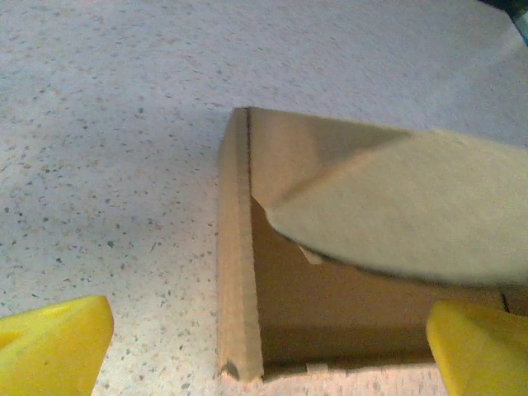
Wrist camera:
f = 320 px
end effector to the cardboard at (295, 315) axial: 9.0 centimetres.
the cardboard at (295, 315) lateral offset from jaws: 1.9 centimetres right.
